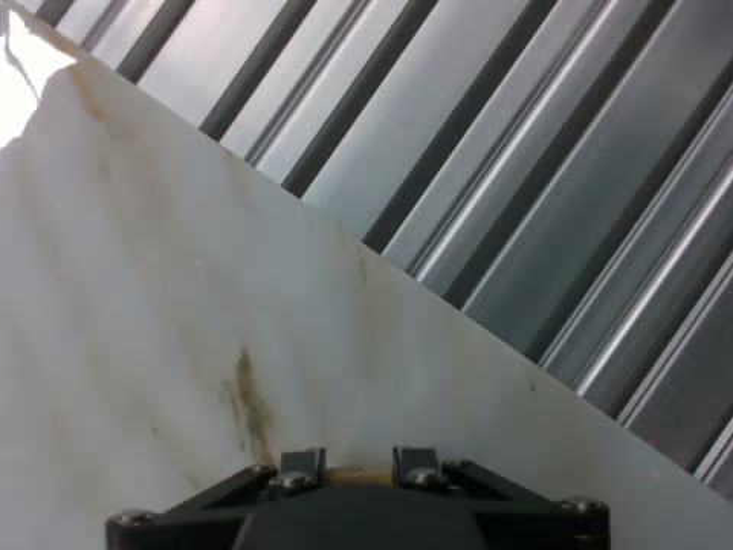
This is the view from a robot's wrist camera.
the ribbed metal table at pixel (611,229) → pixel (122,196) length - 197 mm.
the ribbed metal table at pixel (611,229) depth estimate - 279 mm.
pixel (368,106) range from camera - 278 mm.
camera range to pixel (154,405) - 277 mm.
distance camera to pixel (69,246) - 276 mm.
